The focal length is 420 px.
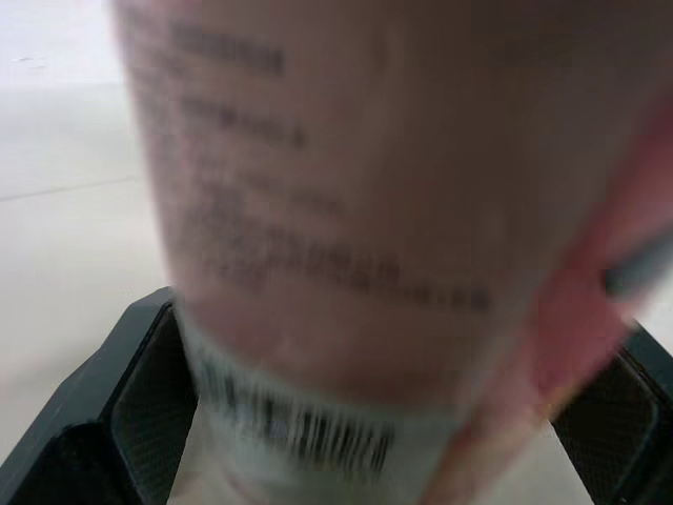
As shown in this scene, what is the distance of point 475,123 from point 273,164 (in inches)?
1.23

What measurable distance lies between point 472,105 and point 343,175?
0.020 meters

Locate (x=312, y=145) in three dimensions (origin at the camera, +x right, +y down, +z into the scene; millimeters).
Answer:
(-4, -16, 62)

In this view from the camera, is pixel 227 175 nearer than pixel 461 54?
No

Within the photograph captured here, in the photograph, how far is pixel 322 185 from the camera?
6.1cm

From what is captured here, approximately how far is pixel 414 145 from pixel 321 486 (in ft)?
0.165

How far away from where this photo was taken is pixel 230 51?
0.241 feet

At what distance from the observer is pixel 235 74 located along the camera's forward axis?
0.239 ft

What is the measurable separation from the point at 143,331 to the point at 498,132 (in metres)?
0.062

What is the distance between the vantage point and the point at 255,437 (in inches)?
2.41

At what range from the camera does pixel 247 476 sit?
0.219 ft

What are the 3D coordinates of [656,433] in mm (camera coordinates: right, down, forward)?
(48, 27, 61)

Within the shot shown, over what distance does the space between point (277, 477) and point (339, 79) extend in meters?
0.059

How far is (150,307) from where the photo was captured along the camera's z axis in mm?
73

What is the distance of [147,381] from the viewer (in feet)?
0.203

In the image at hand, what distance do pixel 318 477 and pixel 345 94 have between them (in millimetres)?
55

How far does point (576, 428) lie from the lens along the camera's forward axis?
0.068 metres

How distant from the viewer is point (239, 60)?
7.2 cm

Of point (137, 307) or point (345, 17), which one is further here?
point (137, 307)

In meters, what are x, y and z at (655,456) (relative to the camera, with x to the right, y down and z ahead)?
(0.049, 0.031, 0.063)
